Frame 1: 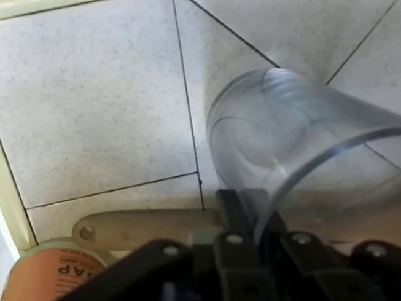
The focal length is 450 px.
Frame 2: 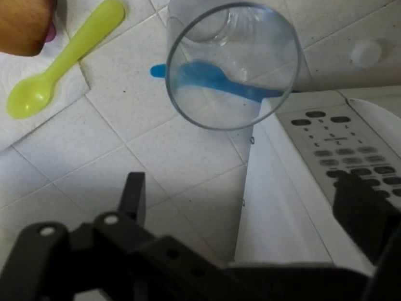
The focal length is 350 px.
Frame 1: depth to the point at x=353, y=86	28.1 cm
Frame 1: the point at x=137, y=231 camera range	26.9 cm
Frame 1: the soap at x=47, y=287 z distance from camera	23.1 cm
